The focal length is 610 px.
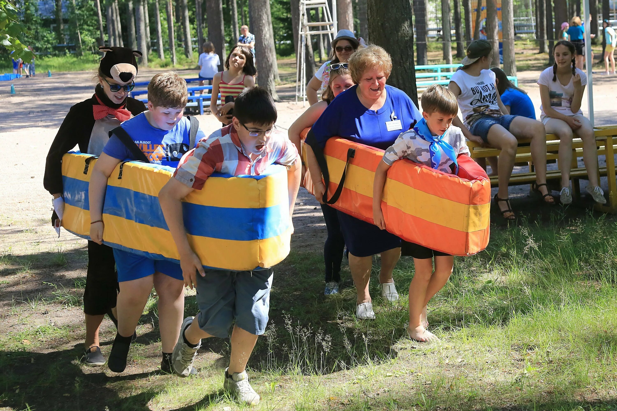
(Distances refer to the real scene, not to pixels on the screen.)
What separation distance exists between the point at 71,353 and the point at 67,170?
128cm

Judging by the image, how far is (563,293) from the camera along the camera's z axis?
14.5 feet

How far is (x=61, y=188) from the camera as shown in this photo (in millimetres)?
3908

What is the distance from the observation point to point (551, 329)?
389 centimetres

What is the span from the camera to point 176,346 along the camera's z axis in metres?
3.54

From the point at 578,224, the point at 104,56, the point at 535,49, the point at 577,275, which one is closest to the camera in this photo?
the point at 104,56

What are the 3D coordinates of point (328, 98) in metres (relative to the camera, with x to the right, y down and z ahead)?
(0.15, -0.83, 4.72)

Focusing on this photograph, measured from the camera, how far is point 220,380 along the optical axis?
3.60 m

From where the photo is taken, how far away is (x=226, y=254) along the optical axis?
2.99 m

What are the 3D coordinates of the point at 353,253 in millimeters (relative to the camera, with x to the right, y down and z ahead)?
(319, 344, 4344)

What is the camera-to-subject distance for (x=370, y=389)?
3.45 m

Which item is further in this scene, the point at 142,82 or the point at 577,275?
the point at 142,82

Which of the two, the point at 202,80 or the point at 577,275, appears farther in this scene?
the point at 202,80

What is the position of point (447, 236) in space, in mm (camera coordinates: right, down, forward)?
(775, 171, 3422)

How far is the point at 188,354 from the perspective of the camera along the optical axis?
3482mm

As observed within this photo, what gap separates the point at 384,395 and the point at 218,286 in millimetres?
1102

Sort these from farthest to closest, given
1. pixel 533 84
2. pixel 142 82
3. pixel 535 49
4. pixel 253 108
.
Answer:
pixel 535 49 → pixel 533 84 → pixel 142 82 → pixel 253 108

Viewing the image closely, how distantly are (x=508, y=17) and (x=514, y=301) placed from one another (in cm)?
1589

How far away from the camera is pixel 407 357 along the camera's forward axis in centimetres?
381

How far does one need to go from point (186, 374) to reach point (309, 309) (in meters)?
1.30

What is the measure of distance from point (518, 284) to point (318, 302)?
5.15ft

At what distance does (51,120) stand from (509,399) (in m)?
15.8

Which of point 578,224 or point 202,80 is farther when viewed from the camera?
point 202,80
